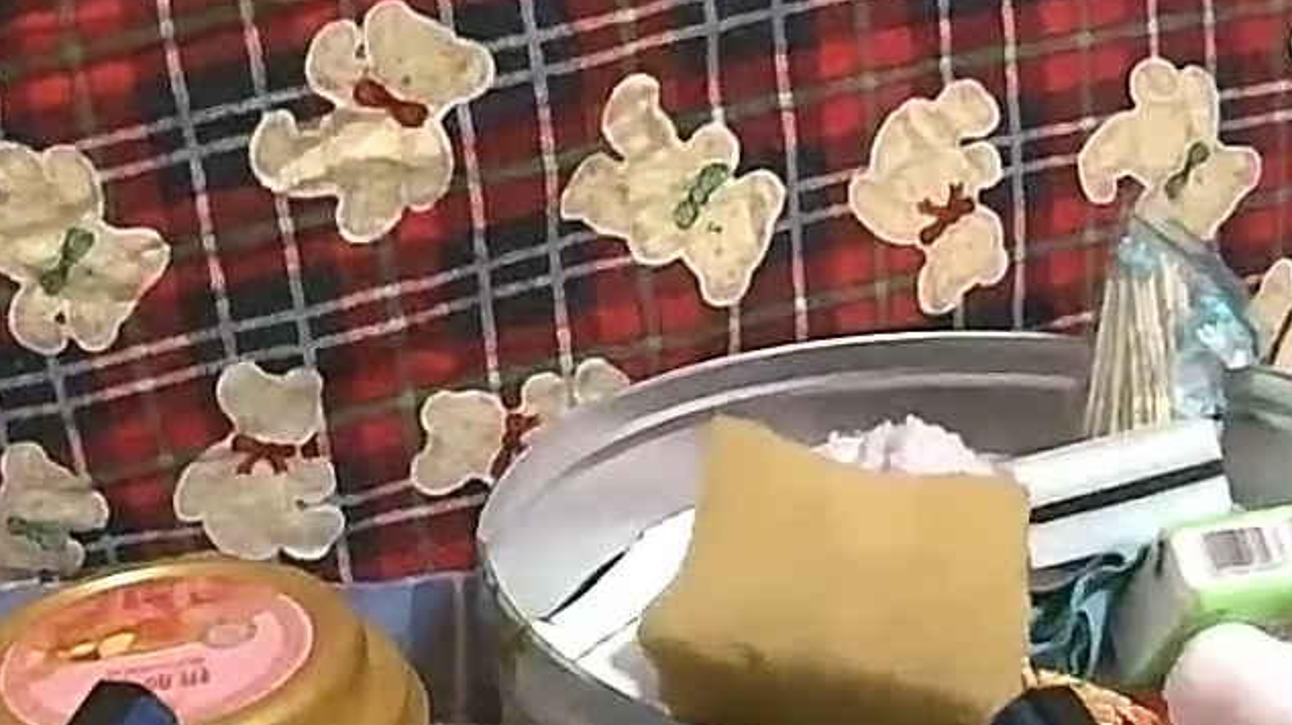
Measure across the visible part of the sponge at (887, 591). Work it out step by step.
Physical size ~ 5.5 cm
Edge pixels: (687, 551), (1031, 620)
Size in pixels = sqrt((1031 - 687)**2 + (620 - 551)**2) = 351 px
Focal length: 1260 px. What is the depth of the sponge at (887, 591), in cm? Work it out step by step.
Depth = focal length * physical size / size in pixels = 1260 * 5.5 / 351 = 19.7 cm
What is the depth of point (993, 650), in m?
0.18
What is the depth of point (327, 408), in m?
0.41
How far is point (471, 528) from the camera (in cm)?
43.5
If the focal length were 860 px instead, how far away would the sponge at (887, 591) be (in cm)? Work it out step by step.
Depth = focal length * physical size / size in pixels = 860 * 5.5 / 351 = 13.5 cm
